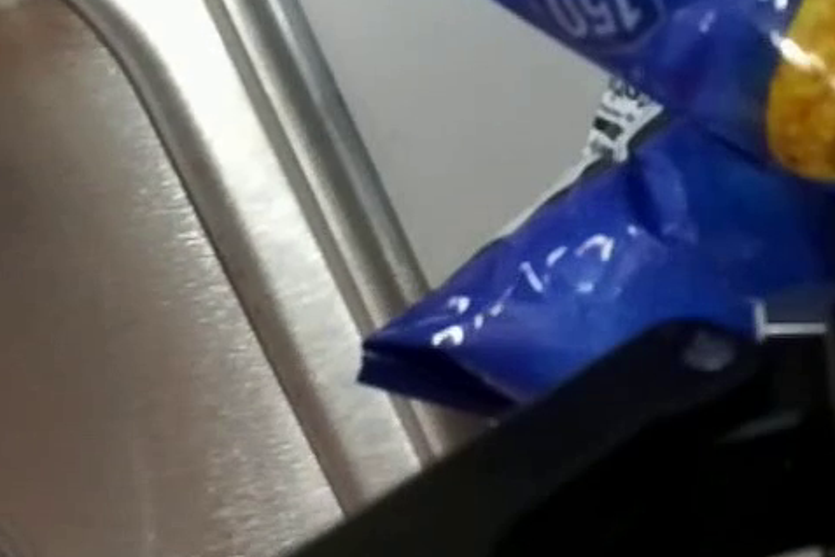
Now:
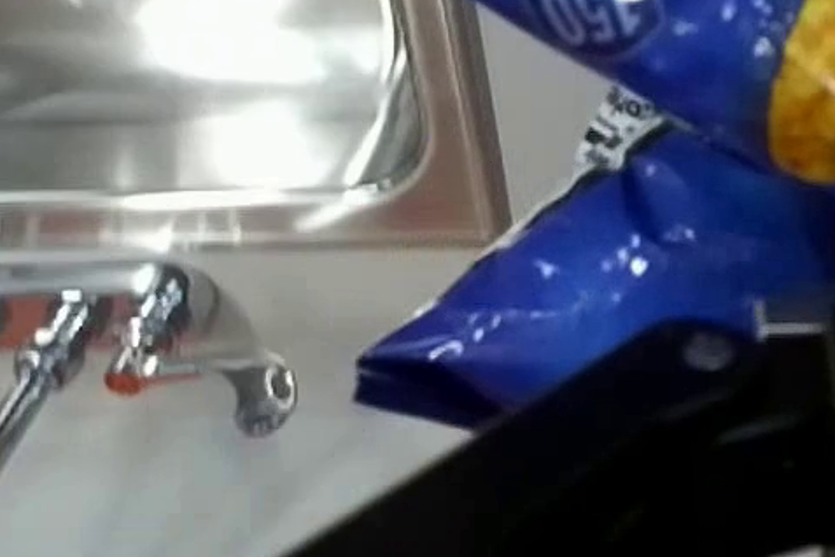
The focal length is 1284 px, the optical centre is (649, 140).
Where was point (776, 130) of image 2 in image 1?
moved
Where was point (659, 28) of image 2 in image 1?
moved
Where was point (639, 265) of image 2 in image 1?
moved
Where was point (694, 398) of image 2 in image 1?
on the gripper
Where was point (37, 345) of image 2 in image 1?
out of view
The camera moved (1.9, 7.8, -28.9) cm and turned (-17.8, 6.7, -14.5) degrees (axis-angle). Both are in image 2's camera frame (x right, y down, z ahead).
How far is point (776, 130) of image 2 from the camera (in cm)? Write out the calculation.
Same point in image 1: it moved, so can't triangulate
Depth ~ 14.0 cm
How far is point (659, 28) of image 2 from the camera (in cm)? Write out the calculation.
Same point in image 1: it moved, so can't triangulate
Depth ~ 13.9 cm
